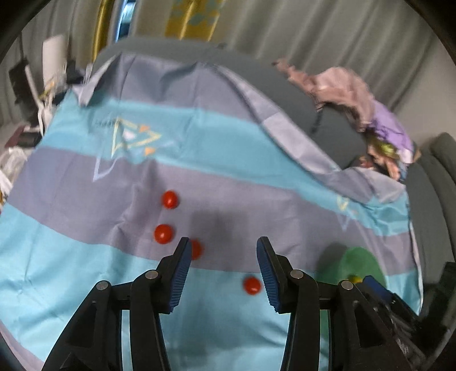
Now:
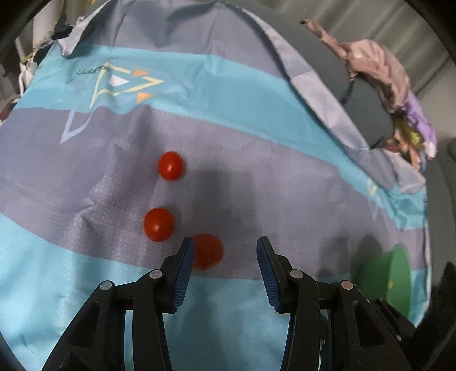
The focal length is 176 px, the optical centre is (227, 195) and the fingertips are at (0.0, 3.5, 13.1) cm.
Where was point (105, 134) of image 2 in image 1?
[127, 178]
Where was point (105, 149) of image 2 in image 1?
[129, 188]
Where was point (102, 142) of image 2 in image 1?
[126, 184]
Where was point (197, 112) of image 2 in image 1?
[187, 162]
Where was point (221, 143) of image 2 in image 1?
[203, 184]
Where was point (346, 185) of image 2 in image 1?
[309, 204]
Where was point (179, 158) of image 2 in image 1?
[175, 194]
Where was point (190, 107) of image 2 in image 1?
[182, 159]
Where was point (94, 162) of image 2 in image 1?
[122, 196]
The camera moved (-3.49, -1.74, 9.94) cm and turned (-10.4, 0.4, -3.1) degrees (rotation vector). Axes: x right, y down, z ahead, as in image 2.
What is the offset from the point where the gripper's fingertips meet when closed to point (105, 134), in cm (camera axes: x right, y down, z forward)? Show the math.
Match in image 1: (127, 178)
Lens distortion: too large to triangulate
Depth by eye ≈ 13.8 cm
Right of the camera ≈ -12.2 cm
Down from the camera ≈ -6.1 cm
Offset = (right, down, depth) - fingertips = (-12.2, -6.1, 13.8) - (0.0, 3.5, 13.1) = (-12.2, -9.6, 0.7) cm
Between the fingers? no
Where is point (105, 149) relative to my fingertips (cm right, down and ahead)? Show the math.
Match in image 1: (129, 188)
Lens distortion: too large to triangulate
Depth by eye ≈ 13.0 cm
Right of the camera ≈ -11.2 cm
Down from the camera ≈ -4.3 cm
Offset = (right, down, depth) - fingertips = (-11.2, -4.3, 13.0) - (0.0, 3.5, 13.1) = (-11.2, -7.8, -0.1) cm
Between the fingers? no
